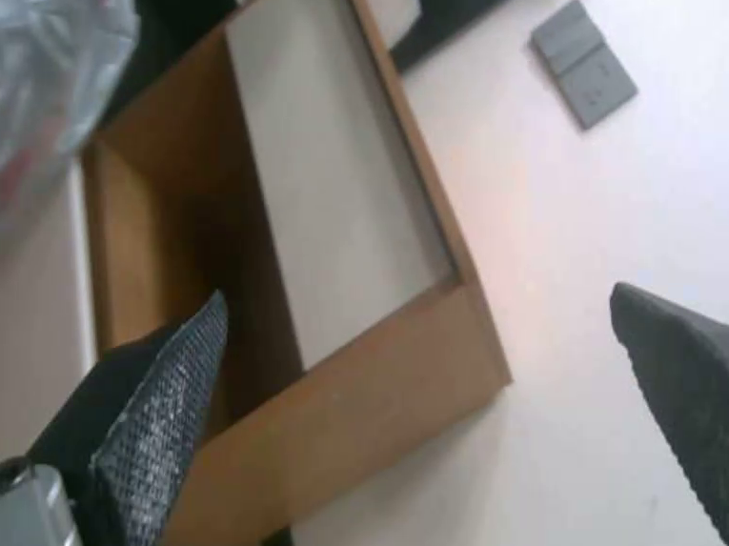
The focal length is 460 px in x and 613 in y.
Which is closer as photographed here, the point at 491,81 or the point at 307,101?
the point at 307,101

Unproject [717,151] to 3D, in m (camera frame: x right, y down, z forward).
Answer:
(0.503, -0.131, 0.638)

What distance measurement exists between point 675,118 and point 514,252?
0.912 feet

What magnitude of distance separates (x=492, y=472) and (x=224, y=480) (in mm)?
362

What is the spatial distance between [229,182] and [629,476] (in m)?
0.68

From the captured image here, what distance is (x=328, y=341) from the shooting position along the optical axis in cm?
41.3

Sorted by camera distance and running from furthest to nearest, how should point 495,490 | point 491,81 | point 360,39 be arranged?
point 491,81, point 495,490, point 360,39

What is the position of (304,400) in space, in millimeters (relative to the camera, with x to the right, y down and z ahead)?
(-55, 87, 420)

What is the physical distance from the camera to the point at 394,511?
2.200 ft

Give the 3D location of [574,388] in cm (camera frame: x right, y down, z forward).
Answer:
(29.0, 12.0, 62.3)

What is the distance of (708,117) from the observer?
65.5cm

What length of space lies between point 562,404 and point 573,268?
0.15 m

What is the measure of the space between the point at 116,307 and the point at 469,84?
24.21 inches

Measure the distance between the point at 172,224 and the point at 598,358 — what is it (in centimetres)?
64.7

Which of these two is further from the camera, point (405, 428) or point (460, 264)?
point (405, 428)

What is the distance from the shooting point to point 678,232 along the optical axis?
628 millimetres

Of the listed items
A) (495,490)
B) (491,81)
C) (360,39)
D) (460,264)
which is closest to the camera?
(460,264)

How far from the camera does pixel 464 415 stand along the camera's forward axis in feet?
2.15

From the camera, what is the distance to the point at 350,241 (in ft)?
1.43

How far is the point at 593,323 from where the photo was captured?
0.64 meters

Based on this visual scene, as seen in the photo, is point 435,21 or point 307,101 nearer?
point 307,101

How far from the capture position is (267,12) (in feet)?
1.87

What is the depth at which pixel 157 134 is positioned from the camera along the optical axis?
67.6 centimetres
